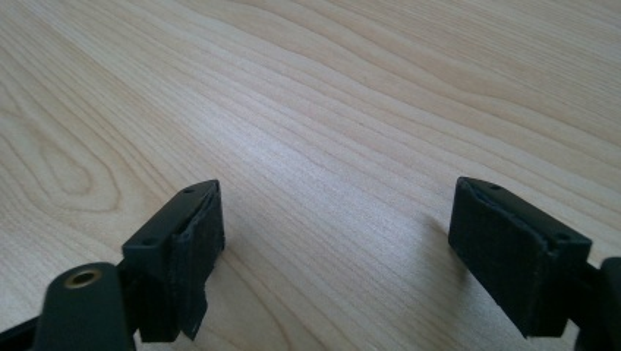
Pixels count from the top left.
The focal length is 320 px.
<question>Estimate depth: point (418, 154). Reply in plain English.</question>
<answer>From where the picture was taken, point (418, 154) is about 11.8cm away.</answer>
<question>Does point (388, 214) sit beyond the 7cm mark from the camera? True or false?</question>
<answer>true</answer>
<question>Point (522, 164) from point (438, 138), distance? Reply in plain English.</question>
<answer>The estimated distance from point (438, 138) to point (522, 164) is 3.1cm.</answer>
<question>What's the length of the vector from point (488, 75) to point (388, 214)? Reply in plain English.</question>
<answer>The distance from point (488, 75) to point (388, 214) is 8.4cm.</answer>
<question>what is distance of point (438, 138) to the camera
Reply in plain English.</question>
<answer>Measured from the camera, point (438, 138) is 12.2cm away.</answer>
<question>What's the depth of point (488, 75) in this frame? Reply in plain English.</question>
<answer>The range from the camera to point (488, 75) is 13.9cm.</answer>
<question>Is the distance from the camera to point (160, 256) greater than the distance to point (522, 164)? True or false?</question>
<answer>false</answer>
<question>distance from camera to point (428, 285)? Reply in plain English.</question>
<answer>From the viewpoint of this photo, point (428, 285) is 9.5cm away.</answer>
